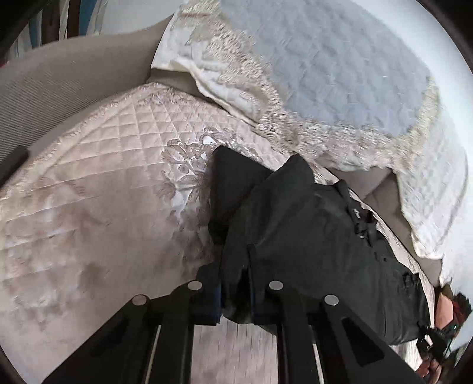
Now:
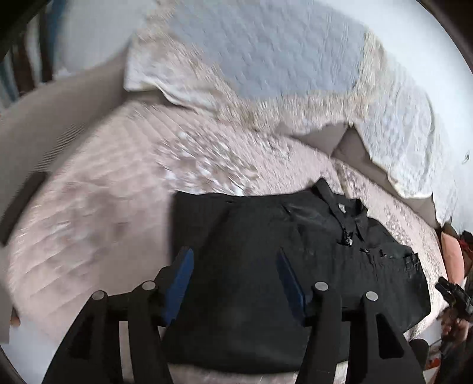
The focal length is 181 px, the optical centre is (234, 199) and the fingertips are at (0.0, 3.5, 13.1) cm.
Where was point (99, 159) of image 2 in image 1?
[90, 150]
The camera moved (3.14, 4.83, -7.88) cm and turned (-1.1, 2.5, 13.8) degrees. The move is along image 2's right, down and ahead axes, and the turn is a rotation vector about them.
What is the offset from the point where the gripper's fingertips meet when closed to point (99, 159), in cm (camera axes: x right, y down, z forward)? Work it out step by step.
In image 1: (90, 150)
Lens distortion: noticeable, but triangulation still works here
With the camera's turn undone = (90, 150) rotated by (1.1, -2.5, -13.8) degrees = (68, 183)
Parallax in x = 68 - 99 = -31 px
Pixels from centre = 68 - 234 = -166 px
Depth = (focal length * move right - pixels from centre * move ahead) / parallax = (181 * 3.14 - (-166) * (-7.88)) / (-31) = (568.34 - 1308.08) / (-31) = -739.74 / (-31) = 23.9 cm
Right of the camera: about -23.1 cm
Down from the camera: about -6.8 cm
Offset = (right, down, depth) - fingertips = (-23.1, -6.8, 23.9) - (0.0, 3.5, 13.1) = (-23.1, -10.3, 10.8) cm
Would the fingertips close on that exact spot? no
